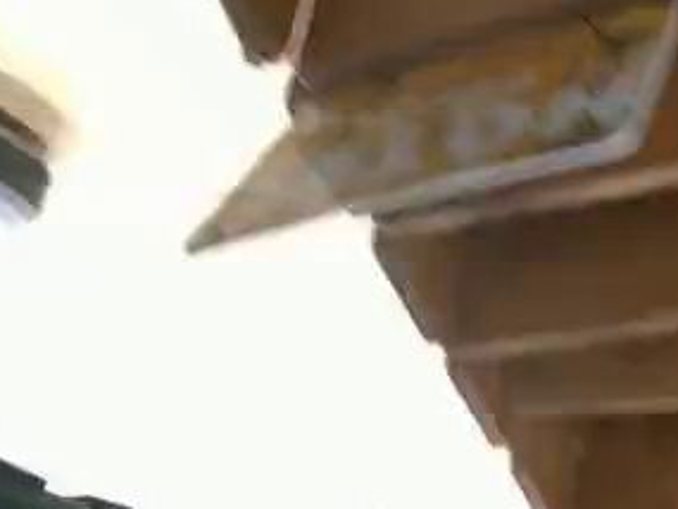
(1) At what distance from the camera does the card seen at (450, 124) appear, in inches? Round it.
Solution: The camera is 4 inches from the card seen at (450, 124).
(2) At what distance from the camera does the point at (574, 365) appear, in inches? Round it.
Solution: The camera is 7 inches from the point at (574, 365).
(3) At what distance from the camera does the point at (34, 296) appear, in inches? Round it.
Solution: The camera is 17 inches from the point at (34, 296).
